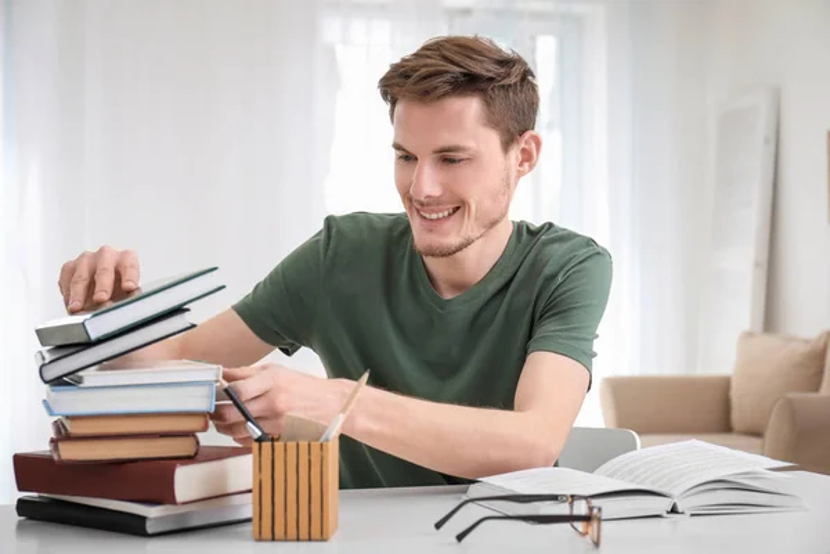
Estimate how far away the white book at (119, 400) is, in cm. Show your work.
Endpoints: (44, 401), (215, 397)
Real size ≈ 16.4 cm
Size in pixels = √((215 − 44)² + (401 − 397)²) = 171 px
Focal length ≈ 1970 px
Distance = focal length × real size / size in pixels = 1970 × 16.4 / 171 = 188.9 cm
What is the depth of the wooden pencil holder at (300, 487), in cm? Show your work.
Endpoints: (296, 439), (296, 541)
Real size ≈ 9.7 cm
Size in pixels = 541 − 439 = 102 px
Distance = focal length × real size / size in pixels = 1970 × 9.7 / 102 = 187.3 cm
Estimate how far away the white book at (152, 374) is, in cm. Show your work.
Endpoints: (64, 377), (222, 373)
Real size ≈ 15.2 cm
Size in pixels = √((222 − 64)² + (377 − 373)²) = 158 px
Distance = focal length × real size / size in pixels = 1970 × 15.2 / 158 = 189.5 cm
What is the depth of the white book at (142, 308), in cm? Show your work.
Endpoints: (40, 345), (219, 278)
Real size ≈ 18.6 cm
Size in pixels = √((219 − 40)² + (345 − 278)²) = 191 px
Distance = focal length × real size / size in pixels = 1970 × 18.6 / 191 = 191.8 cm
